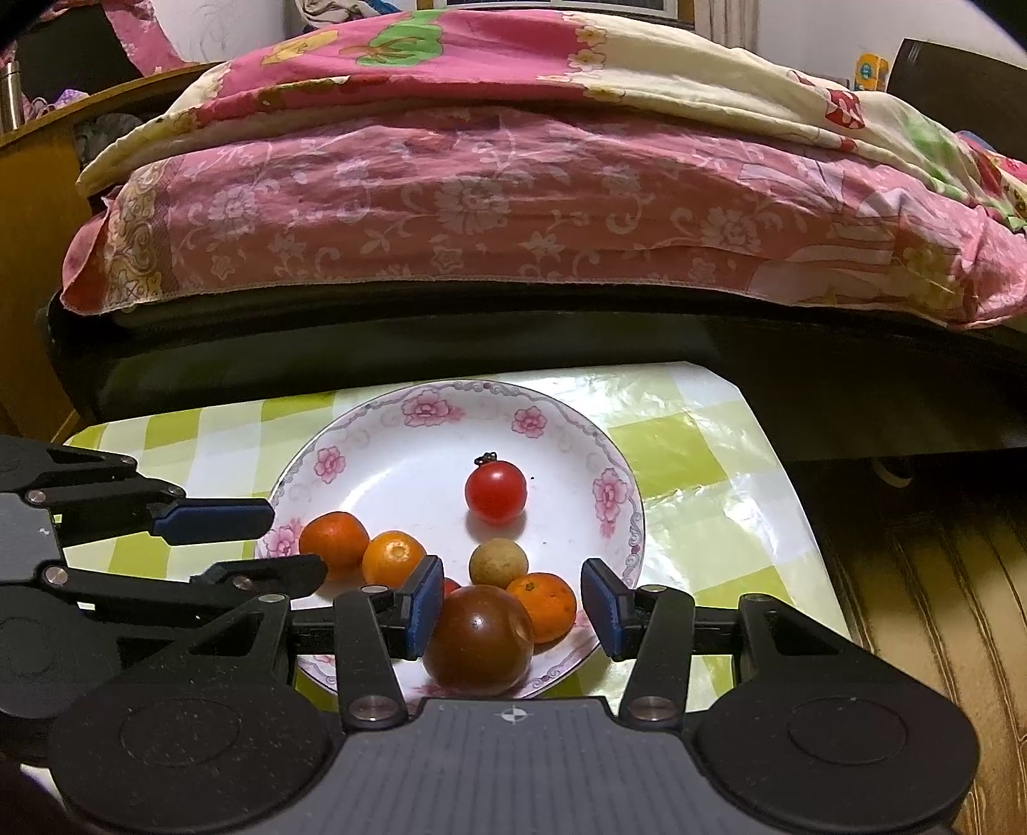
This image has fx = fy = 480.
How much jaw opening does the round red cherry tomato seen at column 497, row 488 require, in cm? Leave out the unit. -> 2.9
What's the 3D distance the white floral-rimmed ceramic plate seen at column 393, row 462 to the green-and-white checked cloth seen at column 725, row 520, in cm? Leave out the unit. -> 18.0
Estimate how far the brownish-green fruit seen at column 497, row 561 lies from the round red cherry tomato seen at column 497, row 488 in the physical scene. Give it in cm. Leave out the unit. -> 3.7
